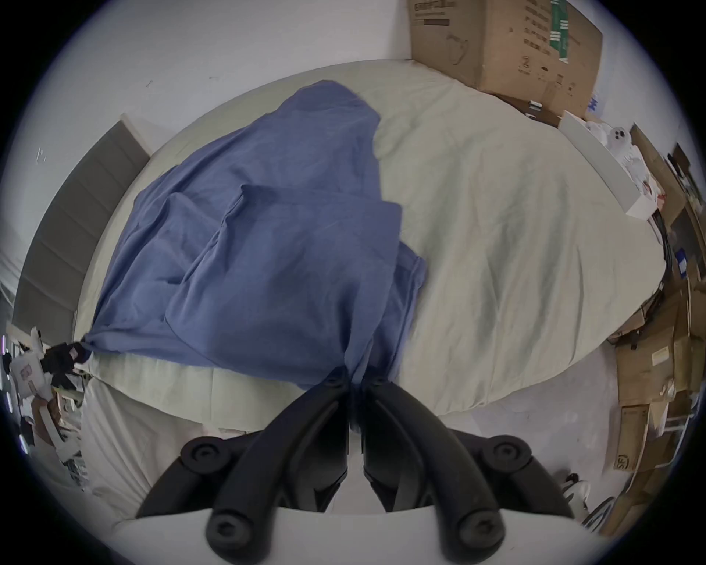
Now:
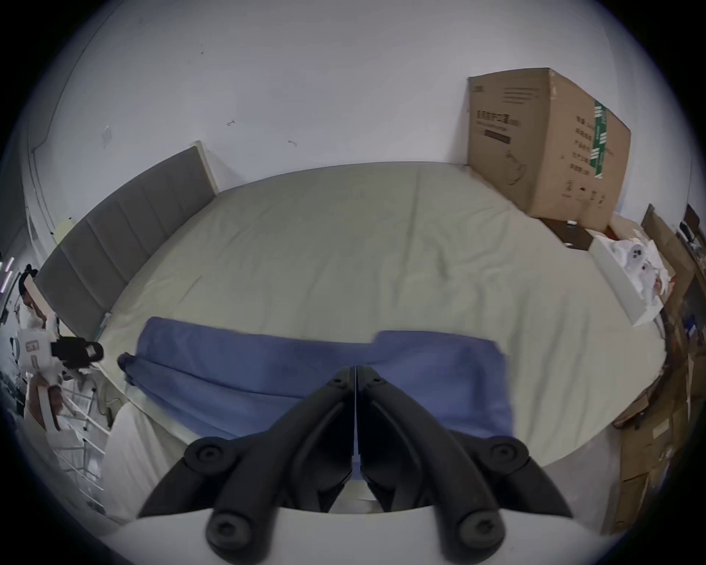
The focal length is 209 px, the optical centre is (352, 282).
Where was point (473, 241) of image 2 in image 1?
[397, 105]
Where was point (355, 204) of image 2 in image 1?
[268, 107]
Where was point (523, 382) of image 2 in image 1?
[472, 247]
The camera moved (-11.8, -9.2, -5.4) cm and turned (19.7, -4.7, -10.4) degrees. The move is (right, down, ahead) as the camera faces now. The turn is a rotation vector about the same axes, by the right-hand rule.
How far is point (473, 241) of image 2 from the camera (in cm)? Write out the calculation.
Match in image 1: (397, 105)
Lens distortion: too large to triangulate
Depth ≈ 41.3 cm
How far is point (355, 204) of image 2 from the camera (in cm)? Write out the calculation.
Match in image 1: (268, 107)
Lens distortion: too large to triangulate
Depth ≈ 58.9 cm
